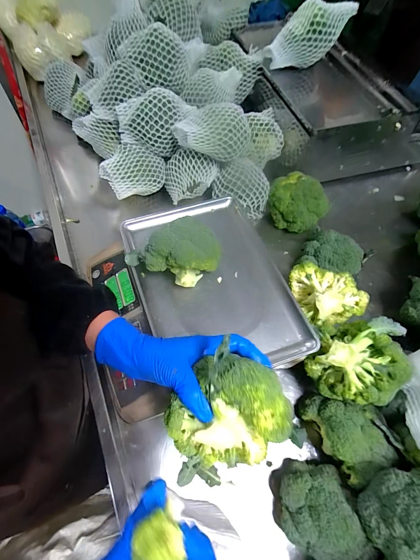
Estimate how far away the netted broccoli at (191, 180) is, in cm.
60.0
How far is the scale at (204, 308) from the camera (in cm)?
47.8
